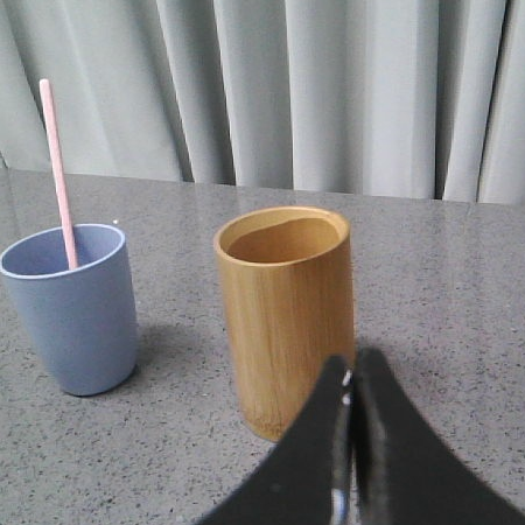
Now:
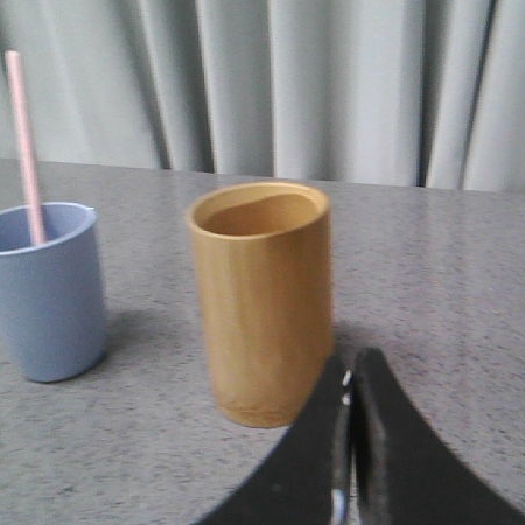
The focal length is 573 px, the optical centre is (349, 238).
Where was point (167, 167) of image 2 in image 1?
[188, 179]
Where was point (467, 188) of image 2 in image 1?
[483, 200]
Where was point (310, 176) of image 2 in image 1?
[328, 188]
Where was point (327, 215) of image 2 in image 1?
[347, 239]
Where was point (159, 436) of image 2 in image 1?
[190, 452]
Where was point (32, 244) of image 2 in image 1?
[68, 267]
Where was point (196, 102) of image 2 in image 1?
[217, 115]
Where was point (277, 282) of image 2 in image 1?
[304, 308]
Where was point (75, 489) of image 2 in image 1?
[114, 501]
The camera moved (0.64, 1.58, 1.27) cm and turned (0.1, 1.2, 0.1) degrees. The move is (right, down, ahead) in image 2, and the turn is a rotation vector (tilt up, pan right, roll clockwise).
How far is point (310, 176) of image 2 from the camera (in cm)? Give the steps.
Match in image 1: (328, 188)
Lens distortion: small
Corrected for the turn = (328, 188) rotated by (-0.1, -1.2, -0.1) degrees = (316, 189)
Parallax in y = 189 - 176 = 13 px
Pixels from centre = 189 - 238 = -49 px
Depth = (focal length * move down - pixels from centre * move ahead) / parallax = (573 * 1.58 - (-49) * 1.27) / 13 = (905.34 - (-62.23)) / 13 = 967.57 / 13 = 74.4 cm
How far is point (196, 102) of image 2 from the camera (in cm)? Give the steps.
Match in image 1: (217, 115)
Lens distortion: small
Corrected for the turn = (217, 115) rotated by (-0.1, -1.2, -0.1) degrees = (204, 116)
Parallax in y = 116 - 102 = 14 px
Pixels from centre = 116 - 238 = -122 px
Depth = (focal length * move down - pixels from centre * move ahead) / parallax = (573 * 1.58 - (-122) * 1.27) / 14 = (905.34 - (-154.94)) / 14 = 1060.28 / 14 = 75.7 cm
